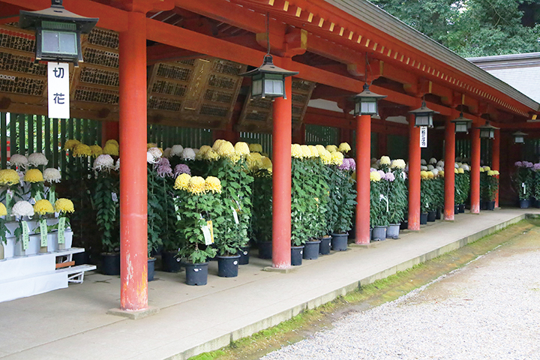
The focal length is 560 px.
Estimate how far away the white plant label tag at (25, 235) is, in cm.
589.8
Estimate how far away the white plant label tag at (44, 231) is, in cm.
608.6
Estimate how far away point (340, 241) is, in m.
9.305
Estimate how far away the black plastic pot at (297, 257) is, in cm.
782.8
